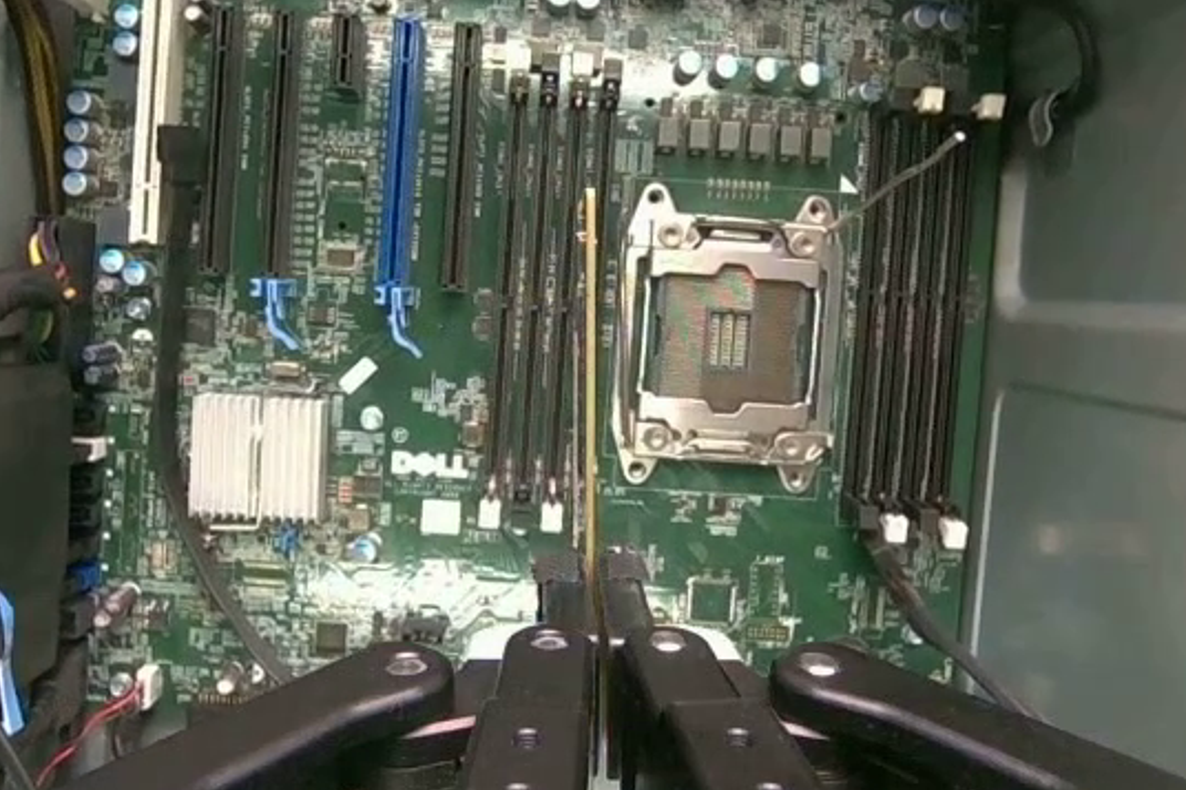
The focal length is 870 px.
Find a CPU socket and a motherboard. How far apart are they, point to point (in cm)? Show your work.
CPU socket: pixel (731, 299), depth: about 30.0 cm
Motherboard: pixel (417, 85), depth: about 29.4 cm
Gap in the image plane: about 12.9 cm
Depth gap = 30.0 - 29.4 = 0.6 cm
Total distance = sqrt(gap in the image plane^2 + depth gap^2) = sqrt(12.9^2 + 0.6^2) = 12.9 cm
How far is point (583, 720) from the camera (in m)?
0.09
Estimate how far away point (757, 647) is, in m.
0.31
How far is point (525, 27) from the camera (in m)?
0.30
